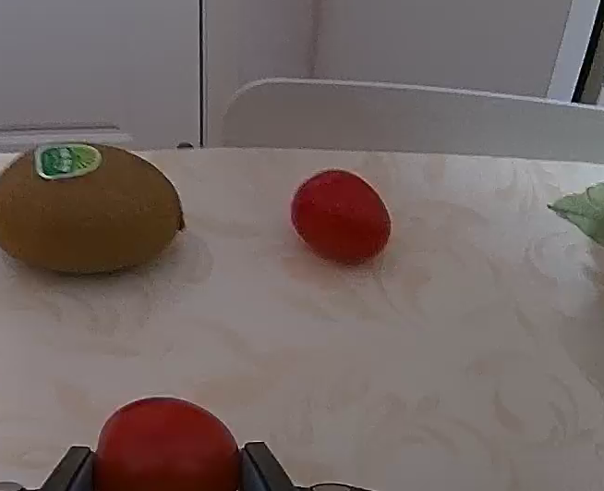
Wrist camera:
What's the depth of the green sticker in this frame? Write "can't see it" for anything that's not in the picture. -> 205mm
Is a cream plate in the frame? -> No
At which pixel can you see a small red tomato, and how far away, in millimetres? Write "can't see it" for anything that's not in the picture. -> (168, 461), 126mm
